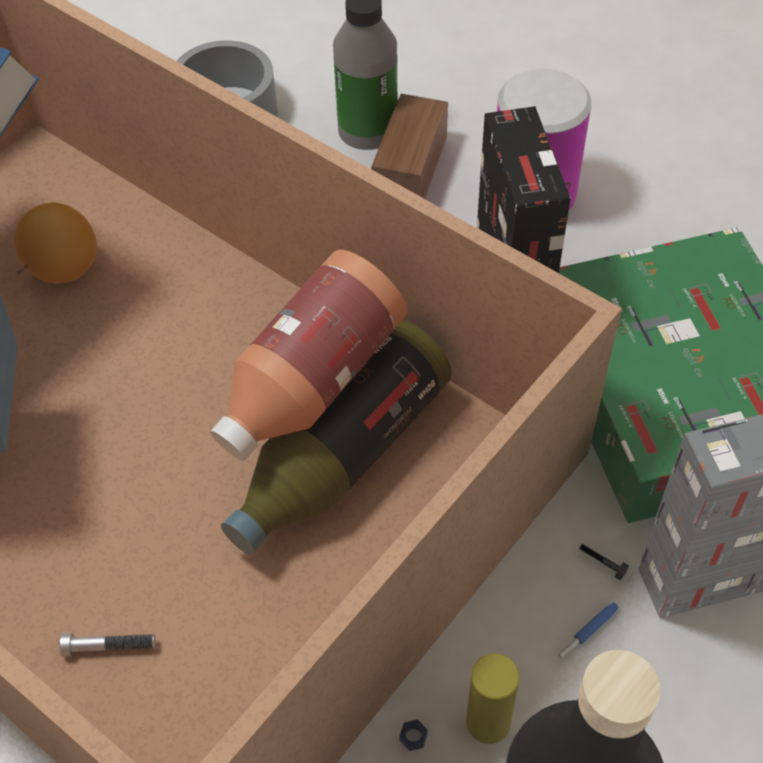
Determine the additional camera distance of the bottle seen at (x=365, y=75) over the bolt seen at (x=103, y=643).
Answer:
Roughly 0.217 m.
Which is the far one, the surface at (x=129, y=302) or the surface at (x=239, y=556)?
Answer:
The surface at (x=129, y=302) is further away.
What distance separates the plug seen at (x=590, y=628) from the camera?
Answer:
About 0.800 m from the camera.
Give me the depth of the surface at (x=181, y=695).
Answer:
0.783 m from the camera.
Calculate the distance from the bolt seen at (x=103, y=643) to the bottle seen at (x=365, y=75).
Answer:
Estimated: 0.510 m.
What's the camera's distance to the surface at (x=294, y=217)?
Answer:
Estimated at 0.913 m.
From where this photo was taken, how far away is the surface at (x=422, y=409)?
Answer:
It's 0.877 m away.
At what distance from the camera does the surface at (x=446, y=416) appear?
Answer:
Looks like 0.906 m.
